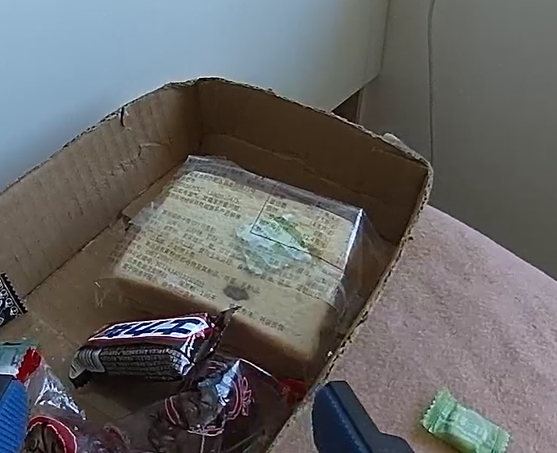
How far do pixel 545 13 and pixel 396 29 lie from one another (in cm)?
22.3

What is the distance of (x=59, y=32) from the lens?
0.851ft

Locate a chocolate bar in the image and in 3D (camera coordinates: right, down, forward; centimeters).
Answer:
(156, 350), at (-4.6, 4.8, 18.0)

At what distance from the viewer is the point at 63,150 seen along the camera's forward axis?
0.789 ft

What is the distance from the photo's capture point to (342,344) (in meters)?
0.17

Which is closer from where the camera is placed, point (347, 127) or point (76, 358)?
point (76, 358)

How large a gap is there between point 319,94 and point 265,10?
0.18m

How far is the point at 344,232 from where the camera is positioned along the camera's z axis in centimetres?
22.7

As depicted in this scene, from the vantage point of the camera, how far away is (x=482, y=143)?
0.65 m

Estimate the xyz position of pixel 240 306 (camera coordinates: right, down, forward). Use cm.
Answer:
(-1.6, 3.5, 21.1)

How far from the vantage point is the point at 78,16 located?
26.4 cm

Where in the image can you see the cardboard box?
(394, 265)

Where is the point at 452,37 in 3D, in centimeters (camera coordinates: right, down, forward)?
(24.4, -25.0, 59.6)

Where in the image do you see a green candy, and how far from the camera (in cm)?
[466,429], 20.6 cm

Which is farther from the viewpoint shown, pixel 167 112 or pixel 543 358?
pixel 167 112

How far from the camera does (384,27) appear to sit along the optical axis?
0.66 m

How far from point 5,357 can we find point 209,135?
0.20 m

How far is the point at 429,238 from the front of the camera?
0.30 metres

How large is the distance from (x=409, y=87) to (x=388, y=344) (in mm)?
530

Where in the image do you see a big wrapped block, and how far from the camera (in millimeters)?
(235, 249), 227 millimeters

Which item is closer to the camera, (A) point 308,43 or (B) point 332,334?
(B) point 332,334
